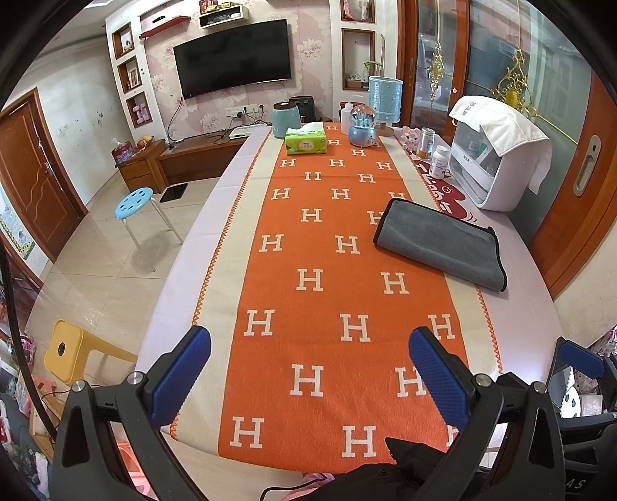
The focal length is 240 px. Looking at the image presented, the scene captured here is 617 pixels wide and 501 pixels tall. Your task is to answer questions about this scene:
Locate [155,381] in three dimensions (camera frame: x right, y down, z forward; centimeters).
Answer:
(-5.3, 4.2, 6.3)

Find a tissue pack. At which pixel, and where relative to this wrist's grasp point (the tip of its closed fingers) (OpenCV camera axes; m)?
(305,141), offset (-0.003, -0.423, 0.575)

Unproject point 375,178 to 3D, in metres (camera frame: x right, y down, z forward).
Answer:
(0.196, -0.235, 0.628)

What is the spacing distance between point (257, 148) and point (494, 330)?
903 mm

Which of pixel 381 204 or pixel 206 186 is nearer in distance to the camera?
pixel 381 204

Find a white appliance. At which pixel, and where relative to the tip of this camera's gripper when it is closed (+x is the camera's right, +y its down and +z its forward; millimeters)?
(490, 161), offset (480, -294, 311)

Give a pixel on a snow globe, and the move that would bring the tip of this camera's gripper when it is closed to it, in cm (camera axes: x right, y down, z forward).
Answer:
(361,128), offset (19.0, -50.1, 59.6)

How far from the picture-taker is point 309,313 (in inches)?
14.78

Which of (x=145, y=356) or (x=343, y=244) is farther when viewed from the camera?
(x=343, y=244)

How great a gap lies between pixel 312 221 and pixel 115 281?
179.3cm

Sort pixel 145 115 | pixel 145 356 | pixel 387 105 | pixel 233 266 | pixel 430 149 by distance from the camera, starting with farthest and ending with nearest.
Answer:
1. pixel 145 115
2. pixel 387 105
3. pixel 430 149
4. pixel 233 266
5. pixel 145 356

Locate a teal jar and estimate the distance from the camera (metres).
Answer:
(285, 119), 0.785 metres

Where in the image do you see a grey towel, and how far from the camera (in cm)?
(440, 240), 44.9 cm

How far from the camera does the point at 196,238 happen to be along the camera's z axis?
508 millimetres

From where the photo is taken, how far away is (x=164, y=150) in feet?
6.700

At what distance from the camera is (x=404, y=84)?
123.1cm

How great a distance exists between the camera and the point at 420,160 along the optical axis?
0.715 meters

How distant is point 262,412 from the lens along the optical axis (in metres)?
0.276

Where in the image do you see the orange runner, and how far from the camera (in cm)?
[331,292], 40.0 cm

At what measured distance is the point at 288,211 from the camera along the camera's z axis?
545 mm

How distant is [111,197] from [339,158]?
3.230 metres

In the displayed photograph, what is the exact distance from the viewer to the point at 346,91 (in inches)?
68.68

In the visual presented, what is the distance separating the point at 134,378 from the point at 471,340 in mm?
437
